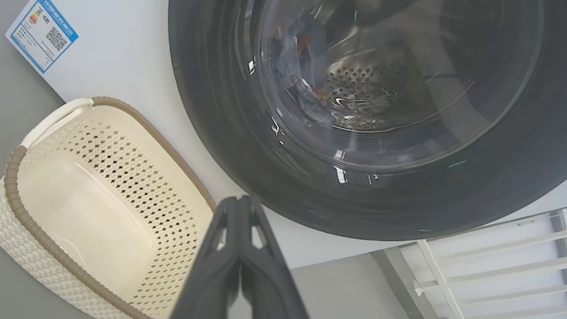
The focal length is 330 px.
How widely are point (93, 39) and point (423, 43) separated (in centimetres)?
42.7

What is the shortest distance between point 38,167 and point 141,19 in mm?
269

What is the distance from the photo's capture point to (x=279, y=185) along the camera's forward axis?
0.45 metres

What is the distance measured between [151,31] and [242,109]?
6.20 inches

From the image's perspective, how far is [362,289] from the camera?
1.32m

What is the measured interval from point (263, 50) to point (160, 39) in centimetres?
13.5

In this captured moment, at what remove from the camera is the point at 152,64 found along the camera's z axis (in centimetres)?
43.4

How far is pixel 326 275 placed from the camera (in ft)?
3.65

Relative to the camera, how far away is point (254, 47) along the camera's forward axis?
39.7 centimetres

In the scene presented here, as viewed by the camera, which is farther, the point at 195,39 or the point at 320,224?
the point at 320,224

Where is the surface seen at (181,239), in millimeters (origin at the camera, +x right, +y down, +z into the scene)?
(-172, 136, 552)

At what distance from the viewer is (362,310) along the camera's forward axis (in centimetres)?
124.0

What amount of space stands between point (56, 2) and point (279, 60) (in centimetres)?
31.2

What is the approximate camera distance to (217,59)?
1.255ft

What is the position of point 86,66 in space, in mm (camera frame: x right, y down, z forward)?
(-287, -136, 454)

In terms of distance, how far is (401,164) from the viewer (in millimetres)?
447

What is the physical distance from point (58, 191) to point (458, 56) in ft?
1.88

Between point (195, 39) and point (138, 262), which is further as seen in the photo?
point (138, 262)

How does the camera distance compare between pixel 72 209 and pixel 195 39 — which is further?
pixel 72 209

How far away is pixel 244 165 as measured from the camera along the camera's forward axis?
1.473 ft

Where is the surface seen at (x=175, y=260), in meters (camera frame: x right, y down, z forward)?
(-0.170, 0.160, 0.517)
